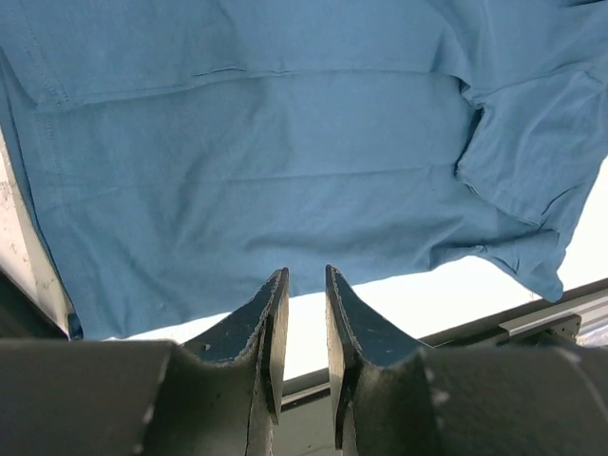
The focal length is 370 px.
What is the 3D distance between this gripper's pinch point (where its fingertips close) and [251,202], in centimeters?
18.9

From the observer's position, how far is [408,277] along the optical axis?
43.7 cm

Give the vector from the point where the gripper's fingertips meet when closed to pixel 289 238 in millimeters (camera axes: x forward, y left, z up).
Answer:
(203, 17, 10)

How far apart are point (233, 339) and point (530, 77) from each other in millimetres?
498

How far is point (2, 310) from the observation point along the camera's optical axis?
0.742 feet

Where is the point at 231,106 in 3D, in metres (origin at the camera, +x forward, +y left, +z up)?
(0.299, 0.063, 0.099)

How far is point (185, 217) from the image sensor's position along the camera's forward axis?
306mm

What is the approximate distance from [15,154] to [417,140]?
1.119 feet

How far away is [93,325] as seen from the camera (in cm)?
27.7

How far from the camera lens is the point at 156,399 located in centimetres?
3.1

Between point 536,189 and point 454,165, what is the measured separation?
0.162 metres

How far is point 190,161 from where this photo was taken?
0.975 feet

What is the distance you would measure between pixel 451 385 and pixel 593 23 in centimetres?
56.4

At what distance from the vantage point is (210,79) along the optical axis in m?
0.287

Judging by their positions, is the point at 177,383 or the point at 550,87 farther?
the point at 550,87

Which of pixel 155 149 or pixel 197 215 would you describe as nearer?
pixel 155 149

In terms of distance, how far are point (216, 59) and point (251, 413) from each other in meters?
0.285

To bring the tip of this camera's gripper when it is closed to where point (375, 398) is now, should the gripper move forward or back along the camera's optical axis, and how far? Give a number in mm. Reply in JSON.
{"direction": "back", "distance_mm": 101}

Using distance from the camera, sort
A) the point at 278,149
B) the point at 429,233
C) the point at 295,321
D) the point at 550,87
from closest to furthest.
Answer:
the point at 278,149
the point at 295,321
the point at 429,233
the point at 550,87

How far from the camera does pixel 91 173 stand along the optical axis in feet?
0.885

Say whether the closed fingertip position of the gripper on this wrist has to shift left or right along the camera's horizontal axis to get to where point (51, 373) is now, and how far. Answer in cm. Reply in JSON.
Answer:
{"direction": "left", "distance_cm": 2.1}

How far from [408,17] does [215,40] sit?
0.181 meters

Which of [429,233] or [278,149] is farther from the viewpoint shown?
[429,233]

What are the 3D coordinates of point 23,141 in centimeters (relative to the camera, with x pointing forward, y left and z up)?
(24.7, 19.2, 5.9)

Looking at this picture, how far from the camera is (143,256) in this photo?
29.9 cm

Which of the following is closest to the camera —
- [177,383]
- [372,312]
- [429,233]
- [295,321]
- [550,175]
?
[177,383]

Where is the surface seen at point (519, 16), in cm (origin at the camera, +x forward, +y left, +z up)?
(39.7, -22.6, 23.0)
